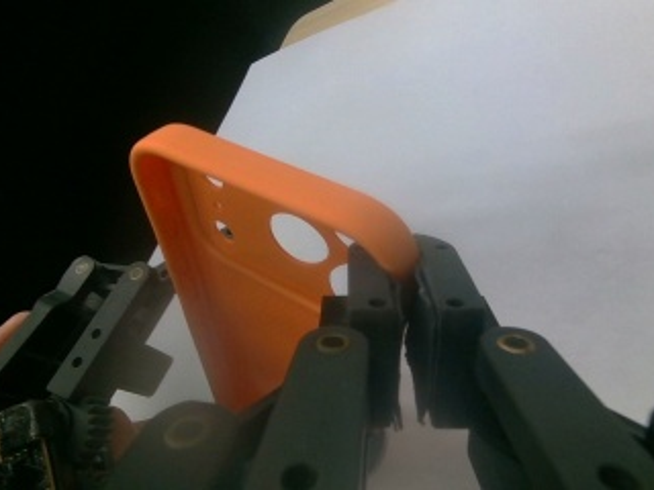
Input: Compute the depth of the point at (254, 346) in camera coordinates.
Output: Roughly 17.8 centimeters.
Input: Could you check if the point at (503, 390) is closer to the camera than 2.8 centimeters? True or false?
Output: False.
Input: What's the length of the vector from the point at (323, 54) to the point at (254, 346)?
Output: Around 36.1 centimeters.
